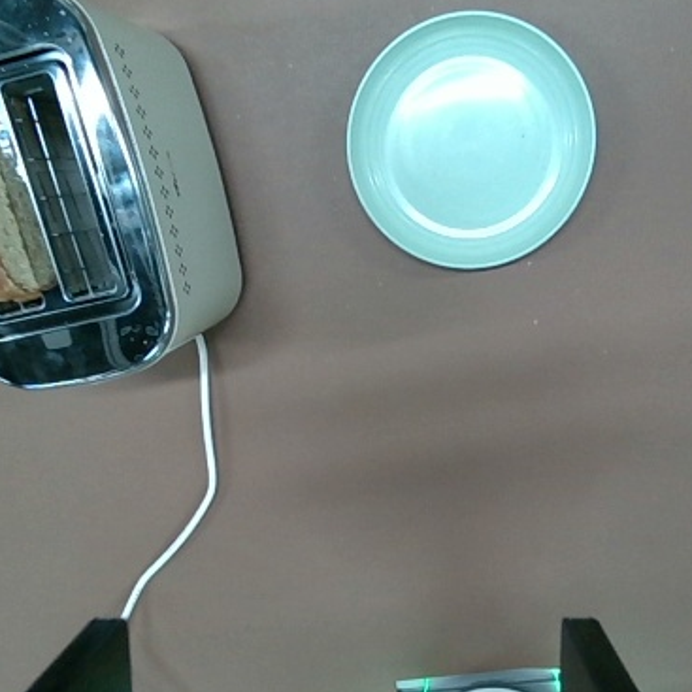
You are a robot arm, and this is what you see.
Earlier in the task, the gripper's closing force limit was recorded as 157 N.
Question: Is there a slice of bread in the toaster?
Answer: Yes, there is.

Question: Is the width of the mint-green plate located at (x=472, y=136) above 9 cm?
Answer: yes

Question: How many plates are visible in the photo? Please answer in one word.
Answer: One

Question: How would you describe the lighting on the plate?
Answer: The lighting produces a bright, glossy reflection on the surface of the plate.

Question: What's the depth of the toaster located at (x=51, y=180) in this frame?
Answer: ~47.0 cm

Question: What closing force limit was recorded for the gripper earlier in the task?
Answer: The recorded closing force limit was 157 N.

